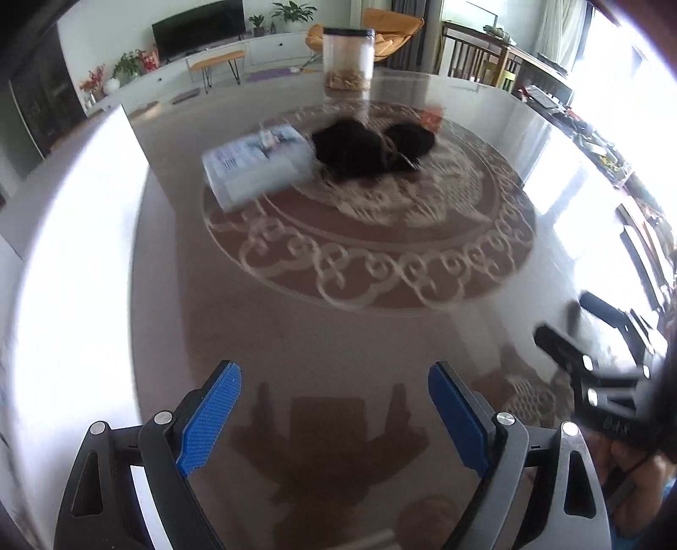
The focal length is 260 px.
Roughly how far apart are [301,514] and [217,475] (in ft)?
0.182

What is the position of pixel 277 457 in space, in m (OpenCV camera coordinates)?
(-0.033, 0.092, 0.132)

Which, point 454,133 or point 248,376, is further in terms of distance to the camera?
point 454,133

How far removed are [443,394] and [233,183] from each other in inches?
7.99

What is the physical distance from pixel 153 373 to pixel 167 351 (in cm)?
2.0

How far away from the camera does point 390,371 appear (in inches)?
6.16

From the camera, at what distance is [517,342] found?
165mm

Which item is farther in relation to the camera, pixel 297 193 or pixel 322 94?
pixel 322 94

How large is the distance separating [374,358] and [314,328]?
0.139 feet

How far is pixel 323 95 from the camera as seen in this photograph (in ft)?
1.116

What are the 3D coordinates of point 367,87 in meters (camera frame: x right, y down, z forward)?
(0.061, -0.383, 0.364)

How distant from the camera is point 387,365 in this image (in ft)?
0.519

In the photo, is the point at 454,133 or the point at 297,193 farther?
the point at 454,133

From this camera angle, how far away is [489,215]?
8.76 inches

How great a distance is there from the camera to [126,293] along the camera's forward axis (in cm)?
17.2

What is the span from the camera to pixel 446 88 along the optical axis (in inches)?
16.45

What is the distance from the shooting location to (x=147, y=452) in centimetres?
5.1

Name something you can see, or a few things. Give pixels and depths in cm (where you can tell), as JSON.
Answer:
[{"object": "pale plastic-wrapped package", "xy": [258, 167], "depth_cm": 18.8}, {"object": "tall white box wall", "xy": [76, 254]}]
